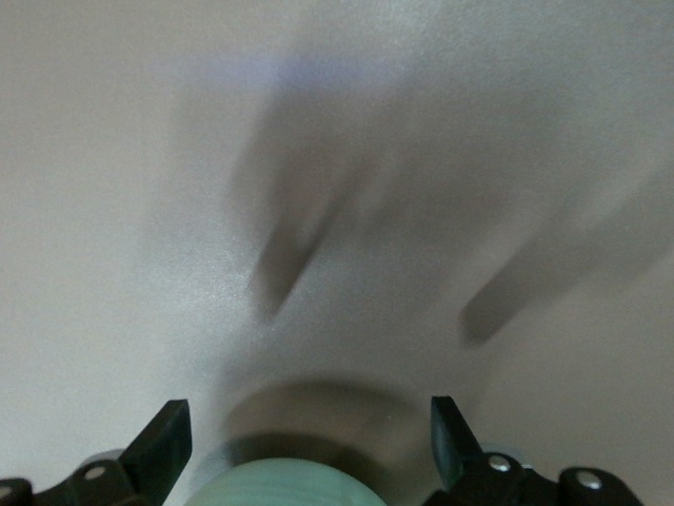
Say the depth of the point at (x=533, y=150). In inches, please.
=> 5.2 in.
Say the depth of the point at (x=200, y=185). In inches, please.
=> 5.9 in.
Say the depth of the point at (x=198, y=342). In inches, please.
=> 7.3 in.
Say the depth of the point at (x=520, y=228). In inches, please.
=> 5.6 in.
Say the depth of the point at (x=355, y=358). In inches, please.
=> 7.0 in.
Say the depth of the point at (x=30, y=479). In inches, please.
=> 9.9 in.
